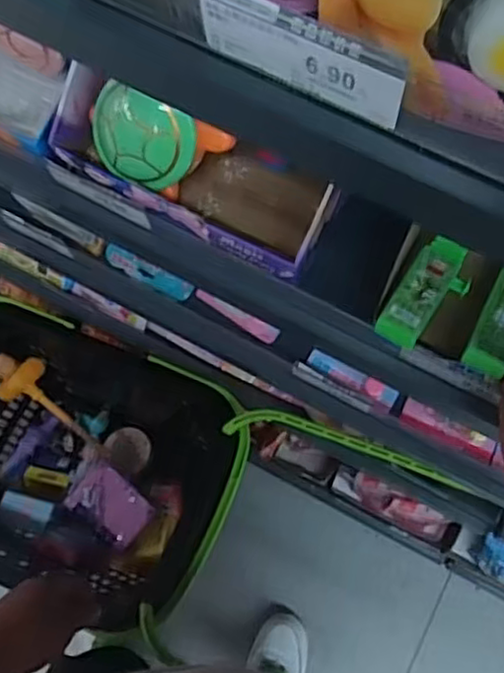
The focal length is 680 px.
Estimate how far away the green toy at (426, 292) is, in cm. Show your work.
Opposite edges: (455, 242), (390, 342)
Physical span ≈ 9.3 cm
Span in the image = √((455 − 390)² + (342 − 242)²) = 119 px
Depth = focal length × physical span ÷ span in the image = 680 × 9.3 ÷ 119 = 53.1 cm
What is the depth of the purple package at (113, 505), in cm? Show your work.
Opposite edges: (77, 475), (143, 529)
Physical span ≈ 14.4 cm
Span in the image = √((143 − 77)² + (529 − 475)²) = 85 px
Depth = focal length × physical span ÷ span in the image = 680 × 14.4 ÷ 85 = 115.2 cm
